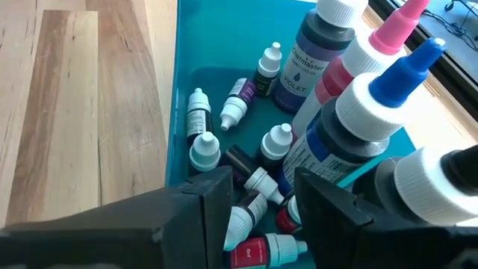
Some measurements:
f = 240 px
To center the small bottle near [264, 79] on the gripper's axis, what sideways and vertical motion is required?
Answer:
right 0.6 centimetres, up 2.9 centimetres
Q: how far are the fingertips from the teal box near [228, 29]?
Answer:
13.5 centimetres
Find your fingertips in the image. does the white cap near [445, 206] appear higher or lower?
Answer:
lower
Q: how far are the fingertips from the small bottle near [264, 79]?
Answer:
10.8 centimetres
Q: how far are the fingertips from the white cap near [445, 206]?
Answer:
6.3 centimetres
